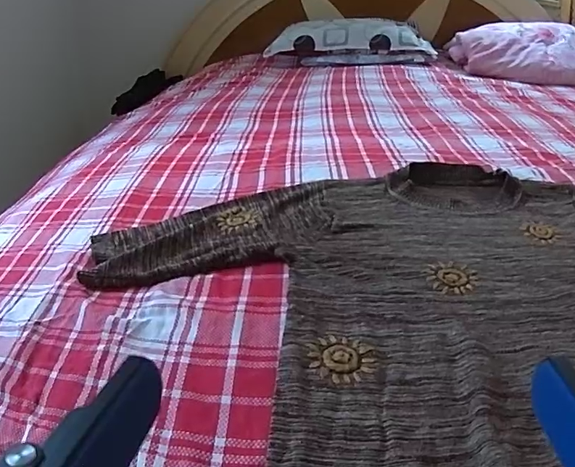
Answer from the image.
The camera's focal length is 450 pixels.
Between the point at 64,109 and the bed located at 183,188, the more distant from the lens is the point at 64,109.
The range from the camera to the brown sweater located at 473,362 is 293 millimetres.
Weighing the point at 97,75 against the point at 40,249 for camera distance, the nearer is the point at 40,249.
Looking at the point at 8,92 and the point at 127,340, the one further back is the point at 8,92.
